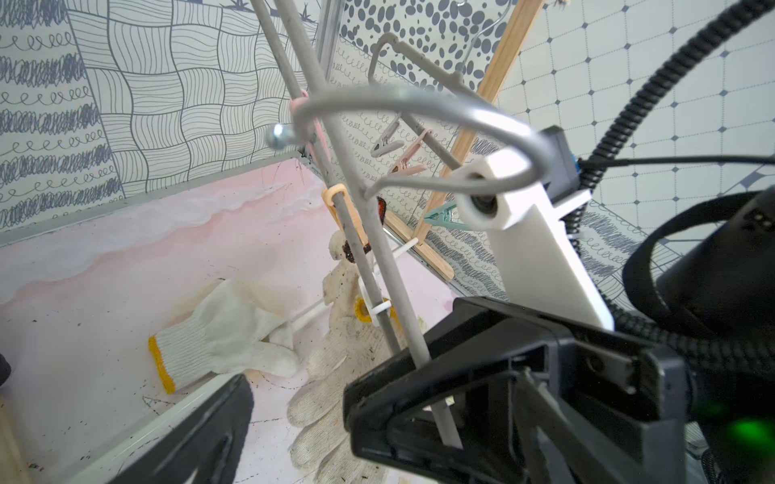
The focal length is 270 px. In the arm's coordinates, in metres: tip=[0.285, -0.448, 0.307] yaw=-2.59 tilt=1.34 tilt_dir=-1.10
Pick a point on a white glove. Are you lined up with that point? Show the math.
White glove: pixel (216, 341)
Spot straight below the gripper: (375, 397)
Offset right in the image ≈ -0.120 m
Offset up in the image ≈ 0.128 m
Image right, in the arm's axes = (cos(yaw), sin(yaw)) = (cos(-2.59), sin(-2.59)) = (-0.852, -0.524)
Image up, in the arm's axes = (-sin(yaw), cos(yaw)) = (0.524, -0.852)
Move = offset right * image right + offset up * image up = -0.120 * (-0.852, -0.524) + 0.128 * (0.524, -0.852) = (0.169, -0.046) m
Target = tip + move = (0.285, -0.448) + (0.169, -0.046) = (0.454, -0.494) m
Distance to move = sqrt(0.169^2 + (-0.046)^2) = 0.175 m
Lined up (within 0.02 m)? 0.175 >= 0.02, so no
